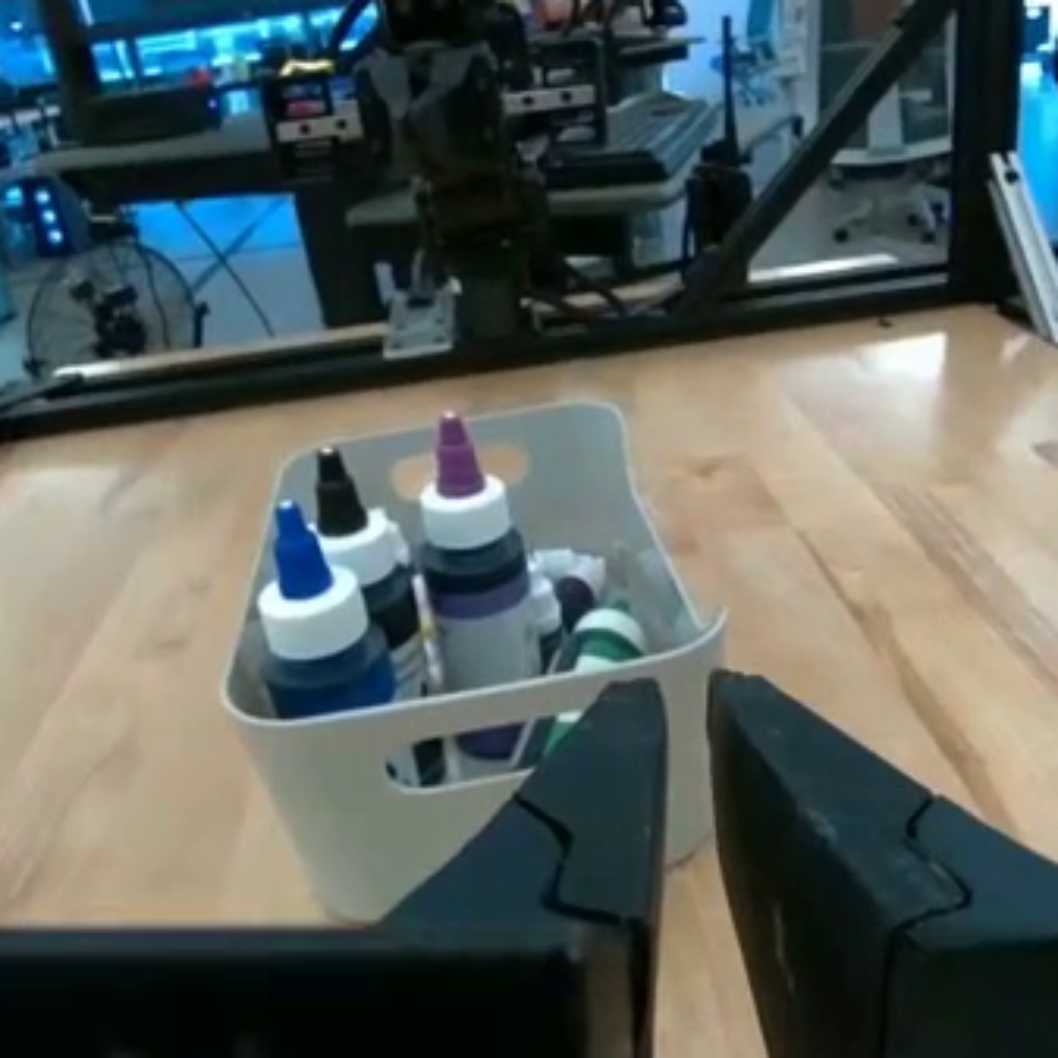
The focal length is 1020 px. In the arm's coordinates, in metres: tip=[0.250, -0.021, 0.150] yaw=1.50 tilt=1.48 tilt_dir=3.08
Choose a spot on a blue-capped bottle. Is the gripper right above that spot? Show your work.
Blue-capped bottle: at (299, 626)
Going straight down, the gripper lands: below the picture
Offset right in the picture ≈ -0.090 m
Offset up in the picture ≈ 0.137 m
Picture right, in the arm's axes = (cos(yaw), sin(yaw)) = (cos(1.50), sin(1.50)) = (0.071, 0.997)
Picture up, in the arm's axes = (-sin(yaw), cos(yaw)) = (-0.997, 0.071)
Move = offset right × picture right + offset up × picture up = -0.090 × (0.071, 0.997) + 0.137 × (-0.997, 0.071) = (-0.143, -0.080) m
Goal = tip + move = (0.250, -0.021) + (-0.143, -0.080) = (0.107, -0.101) m
Distance to move = √((-0.143)² + (-0.080)²) = 0.164 m
Lined up (within 0.02 m)? 0.164 ≥ 0.02, so no
